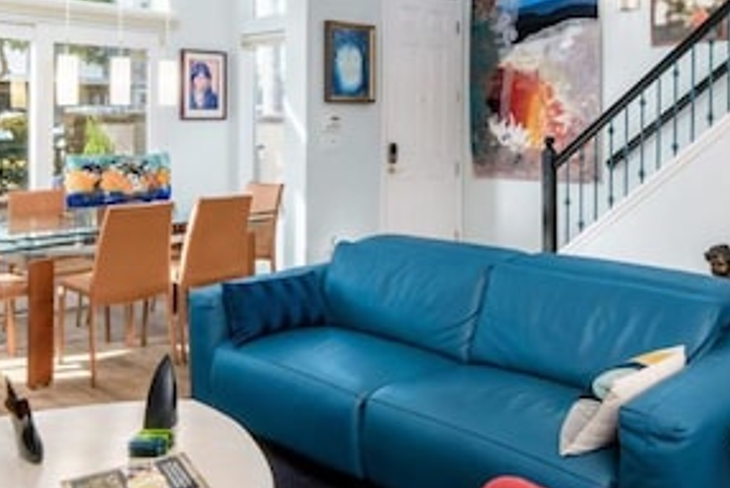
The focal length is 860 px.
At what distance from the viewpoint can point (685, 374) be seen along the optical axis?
2.34 meters

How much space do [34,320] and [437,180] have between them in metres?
3.92

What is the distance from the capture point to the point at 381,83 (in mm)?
6987

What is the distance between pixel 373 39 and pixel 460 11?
1190 mm

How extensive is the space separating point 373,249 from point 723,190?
2155mm

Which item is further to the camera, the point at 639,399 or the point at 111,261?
the point at 111,261

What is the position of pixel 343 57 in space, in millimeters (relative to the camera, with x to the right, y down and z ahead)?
(-155, -1421, 6678)

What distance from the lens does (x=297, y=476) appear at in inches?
128

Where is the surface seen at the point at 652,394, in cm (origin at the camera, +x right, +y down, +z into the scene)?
(75, 40, 220)

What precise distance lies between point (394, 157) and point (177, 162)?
1.73 metres

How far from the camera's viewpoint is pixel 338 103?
6.68m

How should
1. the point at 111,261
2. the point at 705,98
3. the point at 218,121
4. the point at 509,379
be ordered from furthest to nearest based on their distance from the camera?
1. the point at 218,121
2. the point at 705,98
3. the point at 111,261
4. the point at 509,379

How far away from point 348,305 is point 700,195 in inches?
90.1

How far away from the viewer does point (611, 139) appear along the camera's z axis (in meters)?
6.58

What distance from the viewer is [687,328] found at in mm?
2687

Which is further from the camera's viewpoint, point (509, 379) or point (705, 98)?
point (705, 98)

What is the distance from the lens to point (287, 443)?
127 inches

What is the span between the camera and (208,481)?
7.11 ft

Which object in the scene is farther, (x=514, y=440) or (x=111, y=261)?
(x=111, y=261)

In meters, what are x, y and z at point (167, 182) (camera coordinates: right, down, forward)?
(-1.21, -0.37, 5.42)

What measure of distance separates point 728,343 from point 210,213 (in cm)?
309

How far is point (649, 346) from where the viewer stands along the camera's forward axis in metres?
2.74

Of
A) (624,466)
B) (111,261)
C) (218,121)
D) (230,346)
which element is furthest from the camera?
(218,121)
